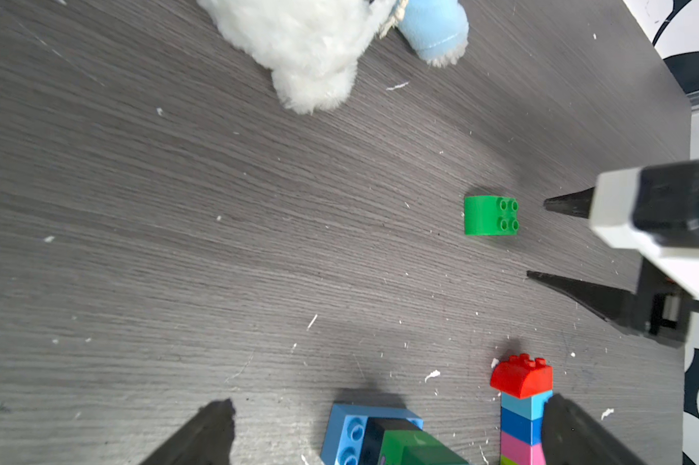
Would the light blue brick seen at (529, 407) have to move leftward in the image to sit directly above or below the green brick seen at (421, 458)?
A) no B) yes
B)
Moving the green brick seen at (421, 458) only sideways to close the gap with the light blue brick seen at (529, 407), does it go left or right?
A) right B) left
A)
